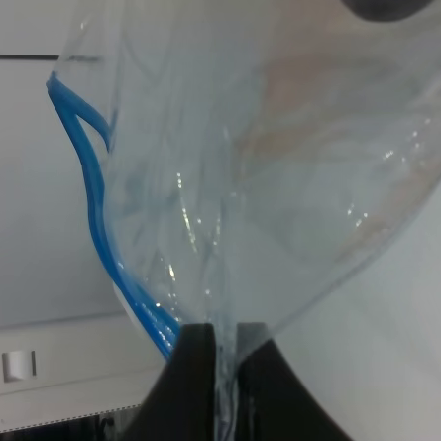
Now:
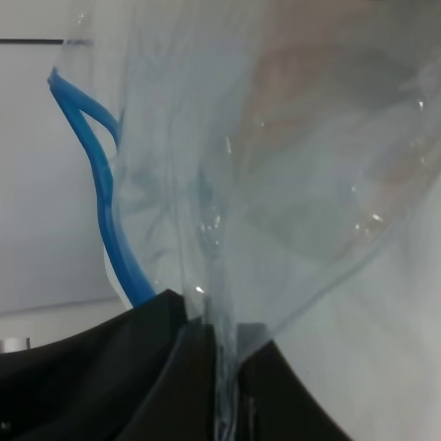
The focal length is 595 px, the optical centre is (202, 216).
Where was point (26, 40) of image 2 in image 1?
[39, 55]
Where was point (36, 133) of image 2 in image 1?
[47, 147]
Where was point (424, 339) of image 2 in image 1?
[434, 362]
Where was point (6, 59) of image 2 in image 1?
[19, 75]
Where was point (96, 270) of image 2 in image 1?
[103, 284]
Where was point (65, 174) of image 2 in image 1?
[75, 188]
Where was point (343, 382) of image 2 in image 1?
[351, 403]
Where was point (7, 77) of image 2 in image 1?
[20, 92]
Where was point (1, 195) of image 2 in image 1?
[11, 208]
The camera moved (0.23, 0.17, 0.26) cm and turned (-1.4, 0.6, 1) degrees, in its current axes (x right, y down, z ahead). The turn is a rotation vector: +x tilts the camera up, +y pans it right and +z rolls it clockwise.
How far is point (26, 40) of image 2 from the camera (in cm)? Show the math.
In image 1: (39, 55)
Lens distortion: small
Corrected for the turn = (39, 55) rotated by (1.4, -0.6, -1) degrees = (28, 42)
Shift in x = 28 − 26 = 2 px, too small to triangulate
Depth by eye ≈ 82.4 cm
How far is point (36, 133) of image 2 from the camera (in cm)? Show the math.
In image 1: (47, 147)
Lens distortion: small
Corrected for the turn = (47, 147) rotated by (1.4, -0.6, -1) degrees = (39, 135)
Shift in x = 39 − 36 = 3 px, too small to triangulate
Depth by eye ≈ 89.4 cm
